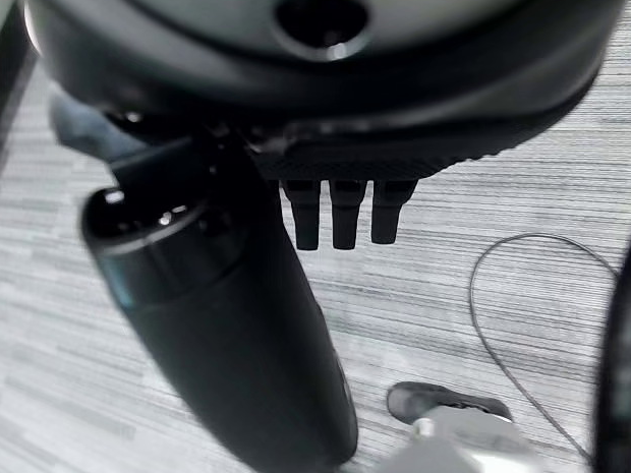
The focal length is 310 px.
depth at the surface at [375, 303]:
0.610 m
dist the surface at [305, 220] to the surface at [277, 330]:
0.102 m
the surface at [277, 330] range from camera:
0.071 m
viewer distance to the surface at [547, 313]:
0.523 m
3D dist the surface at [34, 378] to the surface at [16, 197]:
0.647 m
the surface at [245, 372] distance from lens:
0.068 m
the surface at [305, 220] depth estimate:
0.168 m
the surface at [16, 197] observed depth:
1.110 m
